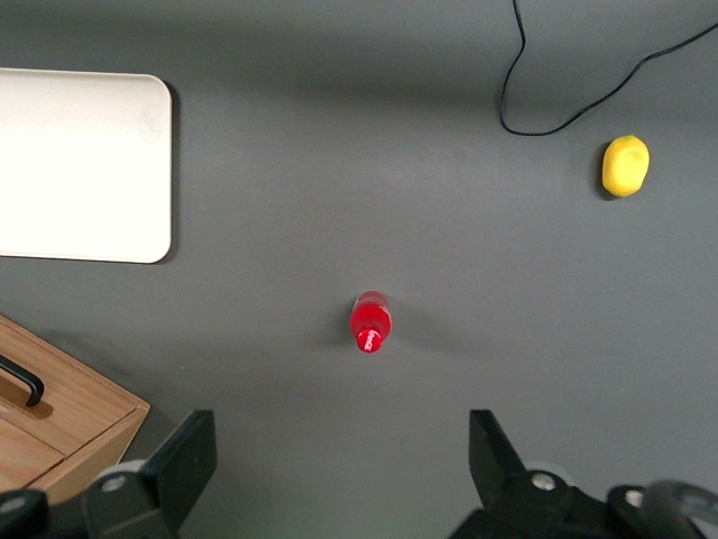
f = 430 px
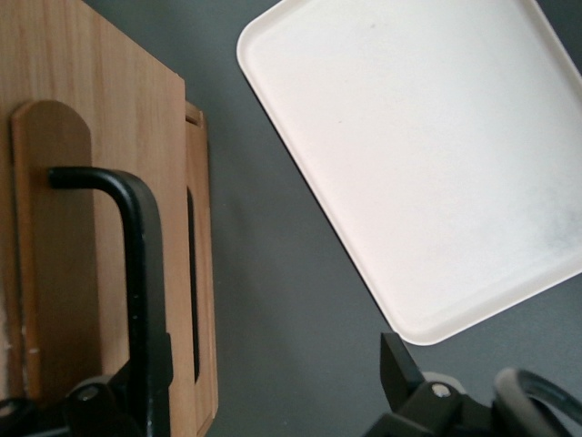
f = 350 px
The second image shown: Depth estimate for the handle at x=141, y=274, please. It's about 4.4 in away.
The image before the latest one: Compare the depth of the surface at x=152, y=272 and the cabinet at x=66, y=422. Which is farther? The surface at x=152, y=272 is the farther one.
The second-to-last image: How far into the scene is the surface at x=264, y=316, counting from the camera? Close to 25.7 in.
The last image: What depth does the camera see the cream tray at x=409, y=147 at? 13.9 in, roughly.
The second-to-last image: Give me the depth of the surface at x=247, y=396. Somewhere near 26.3 in.
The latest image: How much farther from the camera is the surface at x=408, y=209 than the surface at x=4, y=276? 9.9 in farther.
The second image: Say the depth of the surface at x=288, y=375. 15.4 in, roughly.
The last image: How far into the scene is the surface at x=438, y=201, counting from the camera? 13.9 in or so.
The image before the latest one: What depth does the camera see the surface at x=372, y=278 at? 25.4 in.
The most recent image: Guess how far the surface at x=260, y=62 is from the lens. Maybe 14.5 in.
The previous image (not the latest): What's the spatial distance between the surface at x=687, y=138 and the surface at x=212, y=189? About 27.3 in, straight-line.
